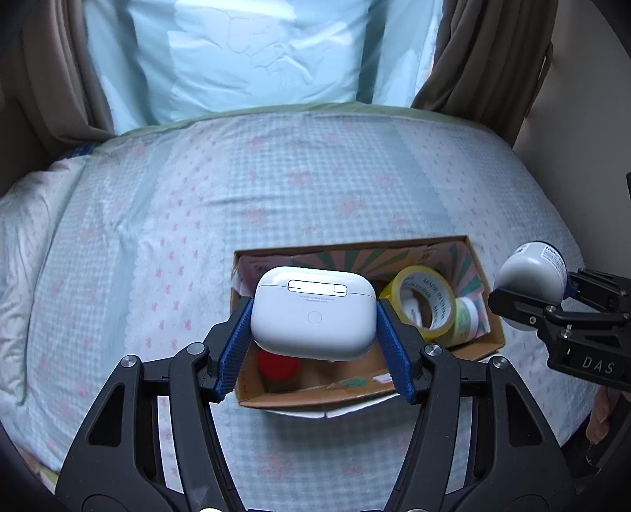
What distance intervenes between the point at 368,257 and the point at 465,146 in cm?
56.0

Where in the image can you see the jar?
(531, 268)

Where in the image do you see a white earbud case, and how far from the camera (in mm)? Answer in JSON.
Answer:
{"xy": [314, 311], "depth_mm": 98}

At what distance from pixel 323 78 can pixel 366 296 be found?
0.962 metres

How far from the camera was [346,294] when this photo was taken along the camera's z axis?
0.342 feet

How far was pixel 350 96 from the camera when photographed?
2.842 feet

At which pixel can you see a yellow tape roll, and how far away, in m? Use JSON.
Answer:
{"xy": [424, 299], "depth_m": 0.311}

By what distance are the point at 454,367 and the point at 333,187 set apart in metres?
0.420

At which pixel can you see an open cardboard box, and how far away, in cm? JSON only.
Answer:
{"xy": [478, 277], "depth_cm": 26.9}

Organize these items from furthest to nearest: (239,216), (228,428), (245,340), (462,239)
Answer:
(239,216) → (462,239) → (228,428) → (245,340)

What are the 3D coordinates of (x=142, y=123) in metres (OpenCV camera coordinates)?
(-0.745, -0.516, 0.756)

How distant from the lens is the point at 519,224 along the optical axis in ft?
1.446

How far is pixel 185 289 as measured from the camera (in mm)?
336

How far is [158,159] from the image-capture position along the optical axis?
489 millimetres

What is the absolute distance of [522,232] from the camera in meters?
0.427

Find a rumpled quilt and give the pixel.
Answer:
[28, 244]

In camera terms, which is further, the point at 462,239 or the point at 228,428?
the point at 462,239

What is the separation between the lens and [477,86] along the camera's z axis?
0.587 meters

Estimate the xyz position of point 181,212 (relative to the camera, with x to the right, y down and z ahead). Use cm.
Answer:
(-25.5, -5.8, 41.1)

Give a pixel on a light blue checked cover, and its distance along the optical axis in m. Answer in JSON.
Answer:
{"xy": [276, 189], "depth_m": 0.448}

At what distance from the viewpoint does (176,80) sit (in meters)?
0.671

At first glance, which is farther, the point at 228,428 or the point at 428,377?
the point at 228,428
